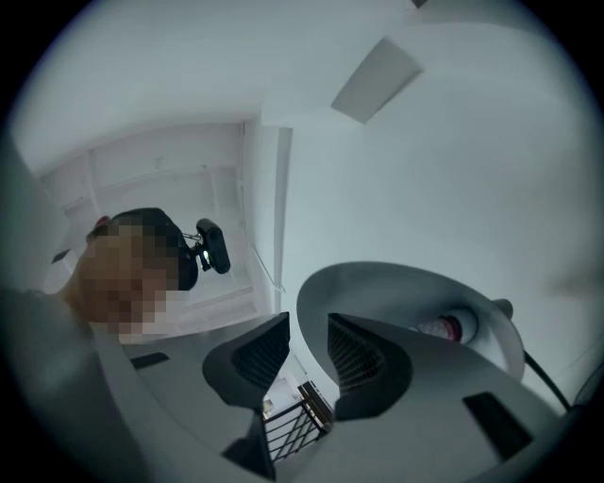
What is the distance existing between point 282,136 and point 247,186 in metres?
0.81

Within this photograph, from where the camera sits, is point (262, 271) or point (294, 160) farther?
point (262, 271)

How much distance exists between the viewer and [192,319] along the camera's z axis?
241.2 cm

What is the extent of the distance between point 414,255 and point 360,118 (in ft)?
1.27

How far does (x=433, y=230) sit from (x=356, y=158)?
0.29 metres

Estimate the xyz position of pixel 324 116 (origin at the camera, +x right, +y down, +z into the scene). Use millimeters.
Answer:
(50, -379, 338)

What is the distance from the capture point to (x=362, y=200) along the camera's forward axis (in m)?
0.40

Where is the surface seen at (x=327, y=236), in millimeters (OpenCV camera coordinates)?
(83, -30, 569)

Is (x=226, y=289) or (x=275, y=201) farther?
(x=226, y=289)

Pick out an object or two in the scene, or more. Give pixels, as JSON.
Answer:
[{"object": "bulb", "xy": [444, 327]}, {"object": "shade", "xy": [396, 291]}]

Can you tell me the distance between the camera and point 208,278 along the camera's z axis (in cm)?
215.7

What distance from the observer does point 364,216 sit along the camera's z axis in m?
0.41

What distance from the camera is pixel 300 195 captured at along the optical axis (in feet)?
2.20

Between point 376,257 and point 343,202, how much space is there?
0.21 metres

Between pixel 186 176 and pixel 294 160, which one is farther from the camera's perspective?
pixel 186 176

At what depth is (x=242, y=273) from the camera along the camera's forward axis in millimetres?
2460

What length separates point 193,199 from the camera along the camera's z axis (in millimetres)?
1284

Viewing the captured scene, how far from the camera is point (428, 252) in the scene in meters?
0.27
